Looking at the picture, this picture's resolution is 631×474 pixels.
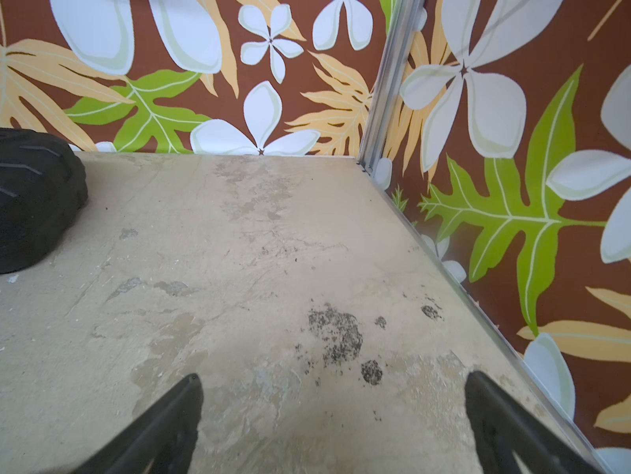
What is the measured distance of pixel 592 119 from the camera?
213mm

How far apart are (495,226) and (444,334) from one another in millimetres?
144

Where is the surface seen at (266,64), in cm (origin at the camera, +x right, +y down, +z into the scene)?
(-7.5, -25.0, 41.8)

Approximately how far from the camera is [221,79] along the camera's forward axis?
417mm

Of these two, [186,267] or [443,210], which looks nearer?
[186,267]

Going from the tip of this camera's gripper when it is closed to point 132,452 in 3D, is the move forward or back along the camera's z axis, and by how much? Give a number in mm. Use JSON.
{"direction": "back", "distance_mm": 28}

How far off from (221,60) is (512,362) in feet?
1.763

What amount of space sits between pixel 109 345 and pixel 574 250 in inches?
15.84

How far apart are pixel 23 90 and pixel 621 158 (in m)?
0.660

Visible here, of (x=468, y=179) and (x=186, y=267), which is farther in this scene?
(x=468, y=179)

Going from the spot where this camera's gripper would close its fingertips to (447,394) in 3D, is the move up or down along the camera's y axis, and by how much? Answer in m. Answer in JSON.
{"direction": "down", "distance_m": 0.070}

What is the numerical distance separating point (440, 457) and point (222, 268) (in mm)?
240

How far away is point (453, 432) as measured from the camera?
0.191m

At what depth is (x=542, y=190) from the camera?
254 millimetres

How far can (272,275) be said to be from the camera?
0.287 meters

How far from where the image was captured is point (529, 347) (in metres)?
0.278

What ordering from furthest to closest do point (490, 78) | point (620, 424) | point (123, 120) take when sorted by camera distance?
point (123, 120), point (490, 78), point (620, 424)

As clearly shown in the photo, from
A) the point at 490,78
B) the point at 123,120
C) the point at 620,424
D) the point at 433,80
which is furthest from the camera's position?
the point at 123,120

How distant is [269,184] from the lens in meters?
0.416

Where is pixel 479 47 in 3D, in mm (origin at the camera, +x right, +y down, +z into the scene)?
(200, -215, 308)

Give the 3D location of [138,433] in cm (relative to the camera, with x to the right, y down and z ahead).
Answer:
(-4.5, 4.6, 7.1)

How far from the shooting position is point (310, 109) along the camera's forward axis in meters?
0.473

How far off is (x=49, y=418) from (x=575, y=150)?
1.446 ft

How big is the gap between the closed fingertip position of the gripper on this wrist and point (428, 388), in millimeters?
162

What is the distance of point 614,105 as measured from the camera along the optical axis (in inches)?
7.85

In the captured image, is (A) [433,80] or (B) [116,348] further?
(A) [433,80]

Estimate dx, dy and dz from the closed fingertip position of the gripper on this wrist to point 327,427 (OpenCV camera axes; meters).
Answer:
(0.002, 0.074, 0.091)
